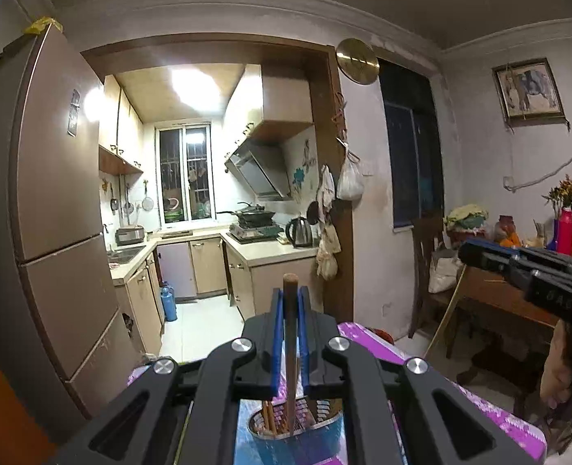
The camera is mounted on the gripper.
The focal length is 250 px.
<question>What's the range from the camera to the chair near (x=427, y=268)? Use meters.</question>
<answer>It's 1.679 m away.</answer>
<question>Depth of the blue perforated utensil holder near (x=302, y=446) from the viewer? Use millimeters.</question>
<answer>Approximately 283 mm.</answer>
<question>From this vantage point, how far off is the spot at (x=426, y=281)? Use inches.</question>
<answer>Close to 66.0 in.</answer>
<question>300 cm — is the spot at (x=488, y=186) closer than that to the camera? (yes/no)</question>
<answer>Yes.</answer>
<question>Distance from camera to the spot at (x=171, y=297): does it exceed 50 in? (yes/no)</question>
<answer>Yes.</answer>
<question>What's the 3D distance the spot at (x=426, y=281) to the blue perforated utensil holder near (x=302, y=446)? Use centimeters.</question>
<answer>Just about 174.4 cm.</answer>
